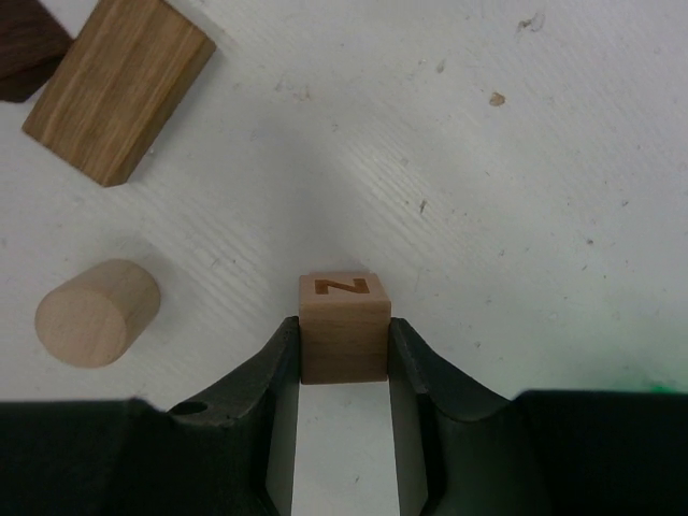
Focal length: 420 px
<question>Viewed upside down, would the dark brown block at (24, 48) look lower in the photo than the light tan cube at (344, 312)?</question>
<answer>Yes.</answer>
<question>Does a band rising from the image's bottom edge touch the dark brown block at (24, 48) before it touches the light tan cube at (344, 312)?</question>
<answer>No.</answer>
<question>Suppose the picture is drawn on a screen starting at its bottom row. Which shows up first, the tan cylinder at (97, 312) or the tan rectangular block at (118, 86)?</question>
<answer>The tan cylinder.</answer>
<question>After rotating the frame by 180°, which direction from the tan cylinder at (97, 312), left or right, would you look to find the light tan cube at (344, 312)?</question>
<answer>Left.</answer>
<question>Moving your eyes downward from the top of the picture, which do you hit first: the tan rectangular block at (118, 86) or the tan cylinder at (97, 312)?</question>
<answer>The tan rectangular block.</answer>
<question>If the photo were mistakenly rotated 180 degrees and then flipped top-to-bottom, which side of centre would the tan cylinder at (97, 312) be on, right or left?</question>
<answer>Right.</answer>
